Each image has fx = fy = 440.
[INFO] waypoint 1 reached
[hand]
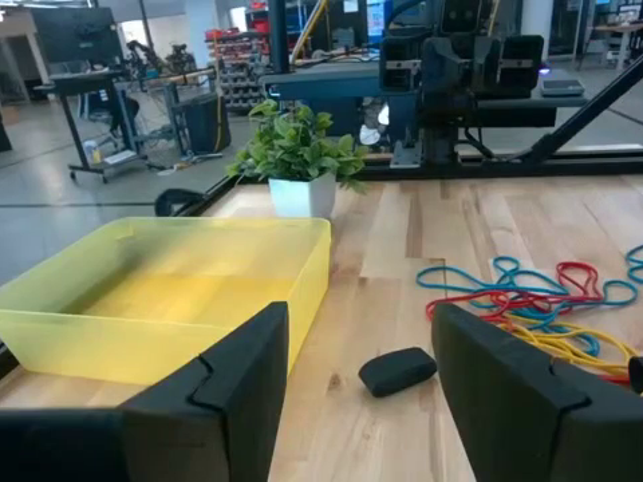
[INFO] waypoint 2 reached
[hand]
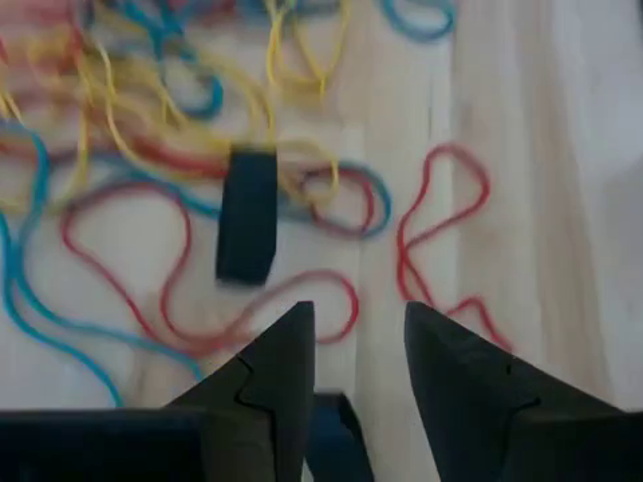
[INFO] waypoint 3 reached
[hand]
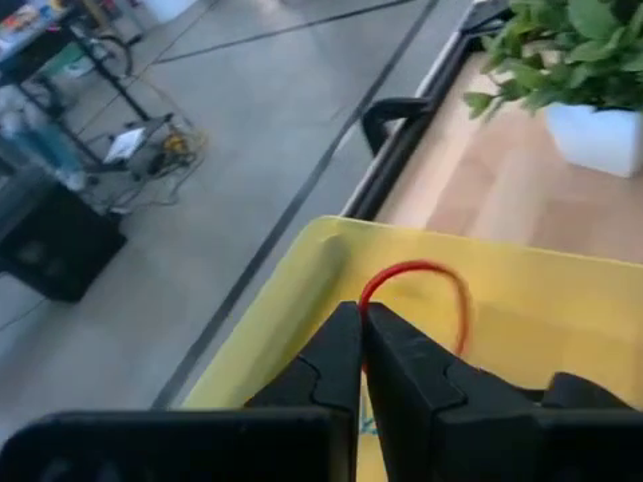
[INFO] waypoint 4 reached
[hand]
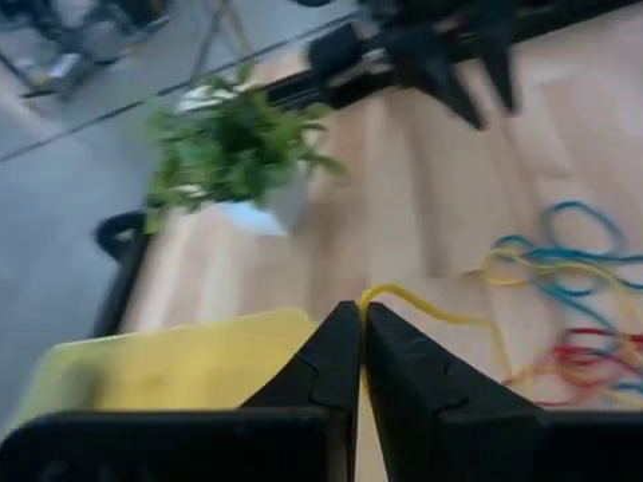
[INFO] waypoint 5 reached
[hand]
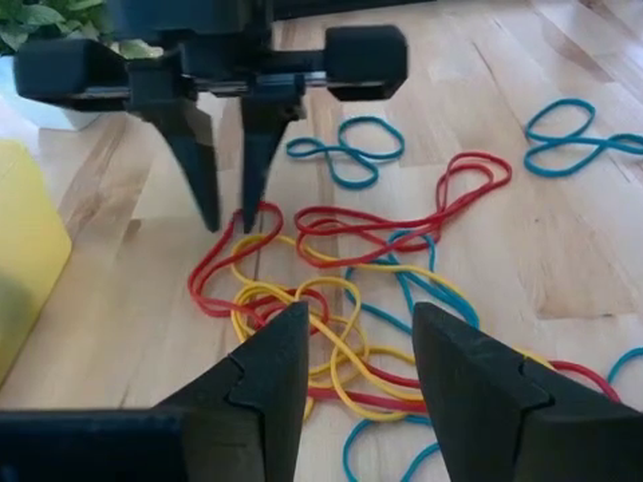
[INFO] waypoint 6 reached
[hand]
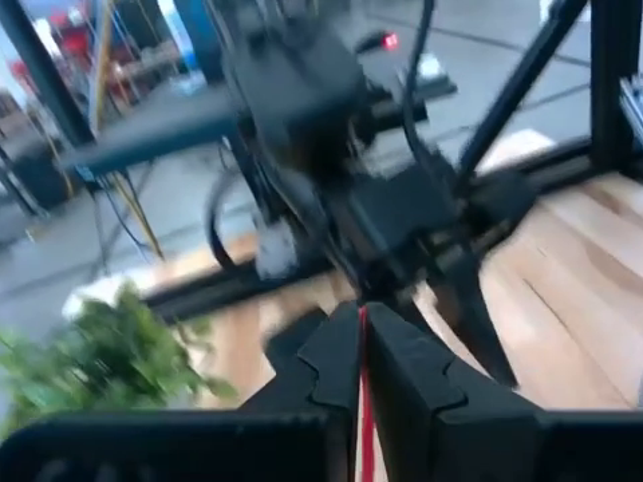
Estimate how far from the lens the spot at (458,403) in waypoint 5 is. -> 0.08 m
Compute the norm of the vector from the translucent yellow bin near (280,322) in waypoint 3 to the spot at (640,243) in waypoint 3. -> 0.25 m
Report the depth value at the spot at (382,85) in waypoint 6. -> 0.80 m
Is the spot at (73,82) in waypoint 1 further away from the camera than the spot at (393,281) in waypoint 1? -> yes
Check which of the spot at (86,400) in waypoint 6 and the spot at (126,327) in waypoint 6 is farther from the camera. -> the spot at (126,327) in waypoint 6
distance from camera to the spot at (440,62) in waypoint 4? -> 0.26 m
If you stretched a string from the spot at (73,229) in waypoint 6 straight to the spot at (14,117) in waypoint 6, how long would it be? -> 1.06 m
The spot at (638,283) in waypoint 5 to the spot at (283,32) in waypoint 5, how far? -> 0.40 m
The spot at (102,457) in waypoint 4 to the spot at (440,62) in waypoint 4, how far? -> 0.27 m
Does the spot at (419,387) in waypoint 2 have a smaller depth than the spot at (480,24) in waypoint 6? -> yes
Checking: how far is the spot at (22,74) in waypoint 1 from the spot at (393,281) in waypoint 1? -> 4.62 m
